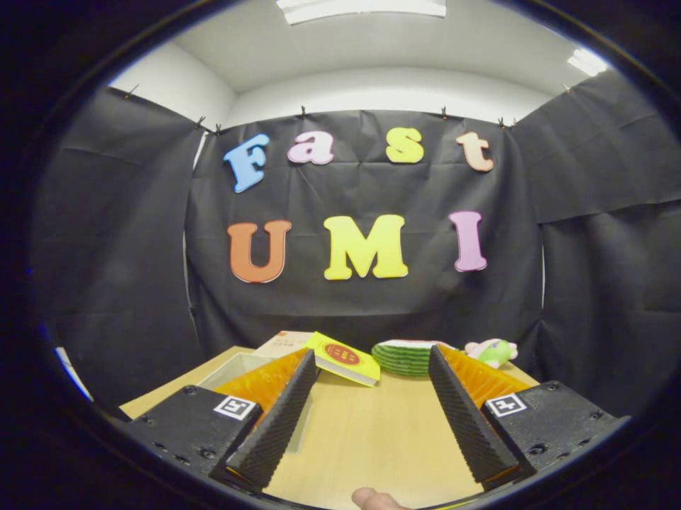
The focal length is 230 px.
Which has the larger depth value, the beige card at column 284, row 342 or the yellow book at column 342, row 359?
The beige card
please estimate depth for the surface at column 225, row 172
Approx. 43 in
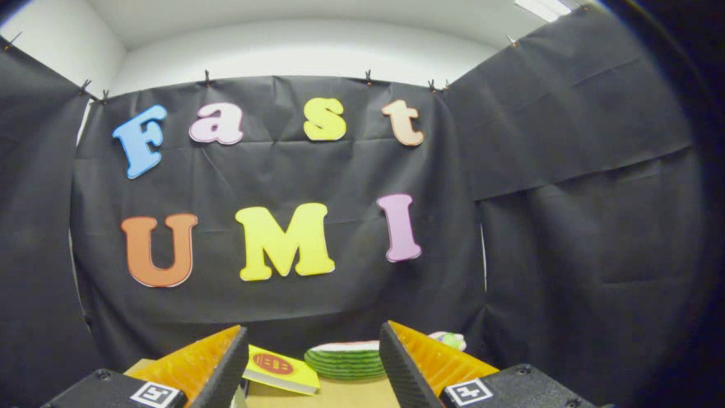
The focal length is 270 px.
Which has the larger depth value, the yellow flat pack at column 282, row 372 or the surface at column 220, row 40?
The surface at column 220, row 40
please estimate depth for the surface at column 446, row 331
Approx. 39 in
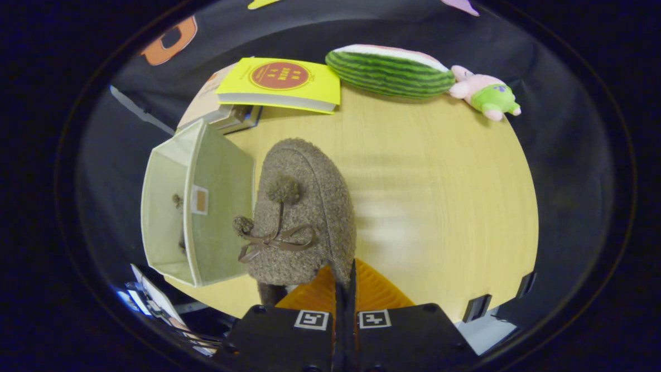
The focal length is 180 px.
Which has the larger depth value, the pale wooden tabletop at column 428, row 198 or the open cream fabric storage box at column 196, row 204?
The pale wooden tabletop
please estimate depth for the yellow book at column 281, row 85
Approx. 12 in
